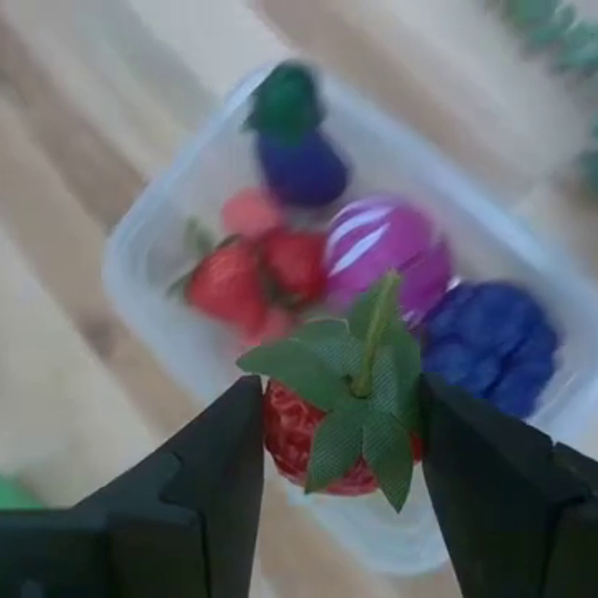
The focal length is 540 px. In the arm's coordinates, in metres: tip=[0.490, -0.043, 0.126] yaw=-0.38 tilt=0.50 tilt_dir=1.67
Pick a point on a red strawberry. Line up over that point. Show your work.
Red strawberry: pixel (328, 436)
Going straight down, the gripper lands at: (342, 394)
Offset right in the picture ≈ 0.000 m
Offset up in the picture ≈ -0.005 m
Picture right, in the arm's axes = (cos(yaw), sin(yaw)) = (cos(-0.38), sin(-0.38)) = (0.929, -0.371)
Picture up, in the arm's axes = (-sin(yaw), cos(yaw)) = (0.371, 0.929)
Move = offset right × picture right + offset up × picture up = 0.000 × (0.929, -0.371) + (-0.005) × (0.371, 0.929) = (-0.002, -0.005) m
Goal = tip + move = (0.490, -0.043) + (-0.002, -0.005) = (0.488, -0.048) m
Length of the move = √((-0.002)² + (-0.005)²) = 0.005 m
Lined up already (within 0.02 m)? 0.005 < 0.02, so yes
